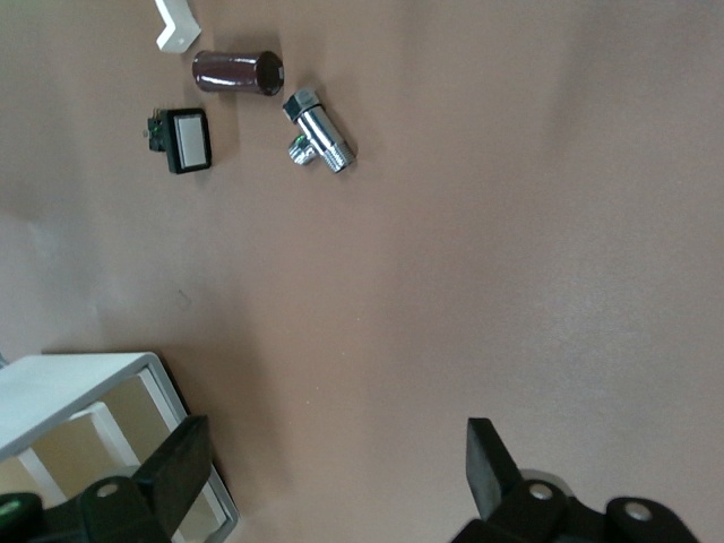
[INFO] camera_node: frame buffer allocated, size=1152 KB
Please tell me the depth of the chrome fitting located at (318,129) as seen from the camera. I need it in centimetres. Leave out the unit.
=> 29.5
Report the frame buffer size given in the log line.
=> 1152 KB
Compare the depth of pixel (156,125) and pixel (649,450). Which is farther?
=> pixel (156,125)
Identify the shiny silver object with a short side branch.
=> A chrome pipe fitting or valve
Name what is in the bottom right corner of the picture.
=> A black gripper finger
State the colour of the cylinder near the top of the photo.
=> The cylinder is dark brown.
